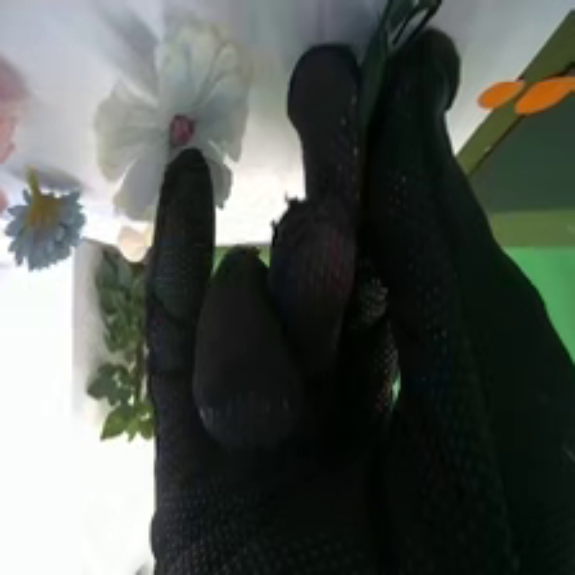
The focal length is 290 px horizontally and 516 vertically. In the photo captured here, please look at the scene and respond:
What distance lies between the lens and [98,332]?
261.5cm

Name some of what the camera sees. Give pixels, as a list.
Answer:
- green sprig (383,50)
- white flower (214,96)

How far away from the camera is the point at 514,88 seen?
9.4 cm

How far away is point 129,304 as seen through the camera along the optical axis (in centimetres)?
264.4

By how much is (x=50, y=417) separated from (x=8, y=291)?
0.650 m

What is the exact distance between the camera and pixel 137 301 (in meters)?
2.661

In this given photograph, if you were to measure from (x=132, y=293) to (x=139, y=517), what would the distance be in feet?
4.798

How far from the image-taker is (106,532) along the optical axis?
2.817m

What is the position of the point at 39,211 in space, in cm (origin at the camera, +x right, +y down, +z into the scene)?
(-13.3, -2.2, 15.2)

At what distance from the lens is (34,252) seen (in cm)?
15.1

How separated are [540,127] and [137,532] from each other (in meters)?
3.788

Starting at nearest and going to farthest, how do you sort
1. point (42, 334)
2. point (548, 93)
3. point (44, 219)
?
point (548, 93) < point (44, 219) < point (42, 334)

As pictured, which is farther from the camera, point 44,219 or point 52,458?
point 52,458

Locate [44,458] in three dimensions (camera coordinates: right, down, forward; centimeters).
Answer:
(-204.2, 80.9, 239.2)

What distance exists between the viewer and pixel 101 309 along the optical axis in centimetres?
261.3

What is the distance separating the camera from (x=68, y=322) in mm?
2431

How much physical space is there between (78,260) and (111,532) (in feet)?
5.117

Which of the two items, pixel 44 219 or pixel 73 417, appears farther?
pixel 73 417
